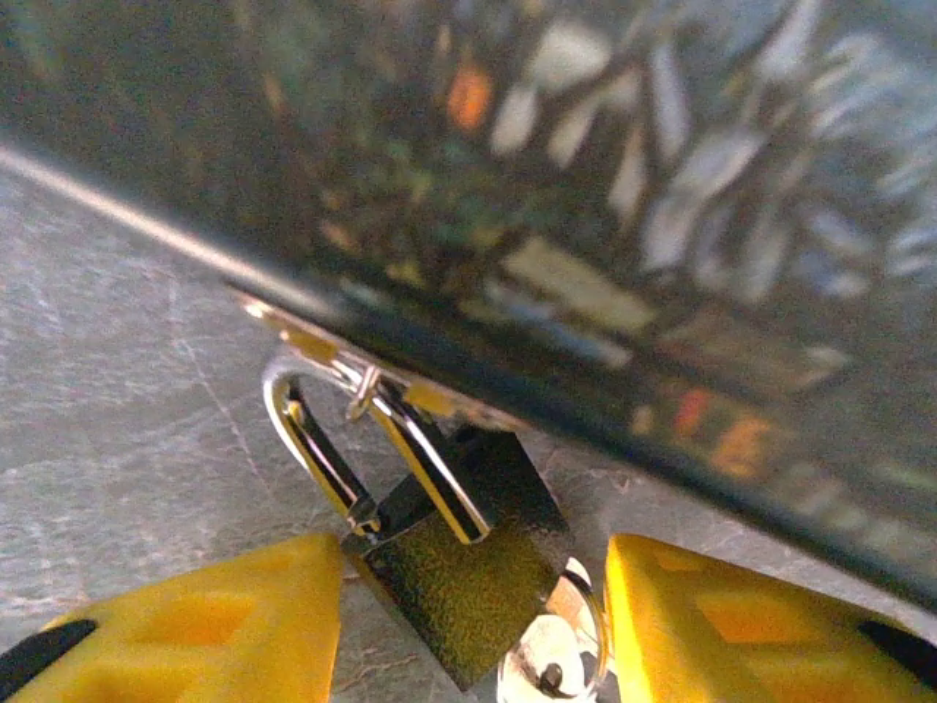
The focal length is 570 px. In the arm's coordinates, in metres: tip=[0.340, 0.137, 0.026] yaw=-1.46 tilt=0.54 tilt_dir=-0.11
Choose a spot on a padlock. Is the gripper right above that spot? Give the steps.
Padlock: at (463, 552)
Where the gripper would land: (476, 562)
Error right in the picture ≈ -0.003 m
Error up in the picture ≈ 0.003 m
Picture right, in the arm's axes = (cos(yaw), sin(yaw)) = (cos(-1.46), sin(-1.46)) = (0.111, -0.994)
Picture up, in the arm's axes = (-sin(yaw), cos(yaw)) = (0.994, 0.111)
Move = error right × picture right + error up × picture up = -0.003 × (0.111, -0.994) + 0.003 × (0.994, 0.111) = (0.003, 0.003) m
Goal = tip + move = (0.340, 0.137) + (0.003, 0.003) = (0.343, 0.140) m
Length of the move = √(0.003² + 0.003²) = 0.004 m
Lined up (within 0.02 m)? 0.004 < 0.02, so yes
